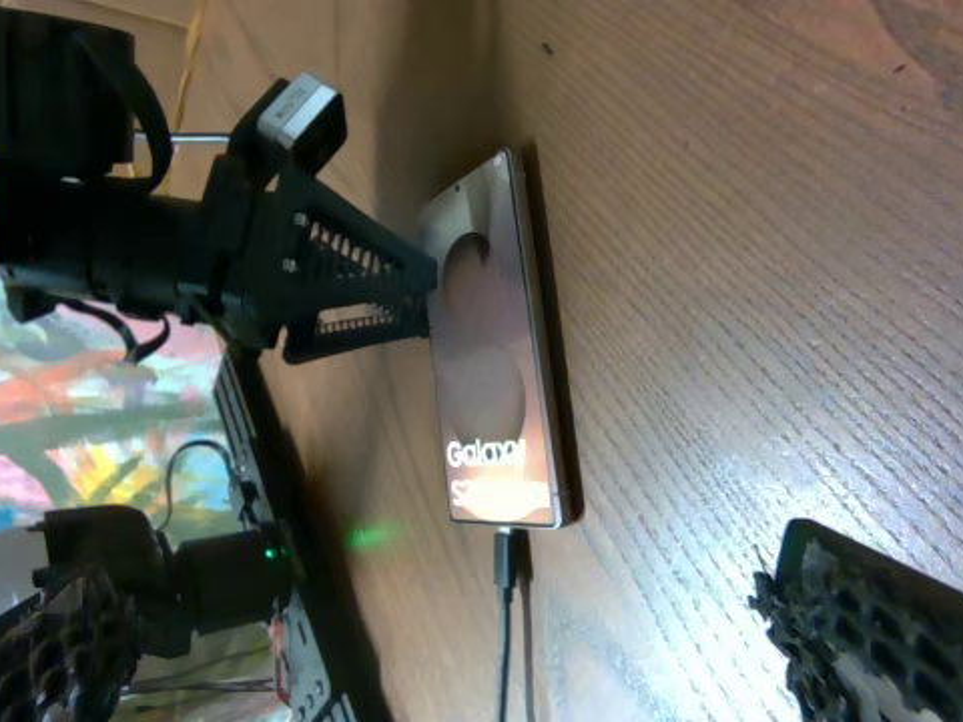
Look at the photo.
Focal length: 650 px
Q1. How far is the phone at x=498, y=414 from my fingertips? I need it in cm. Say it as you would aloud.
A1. nineteen centimetres

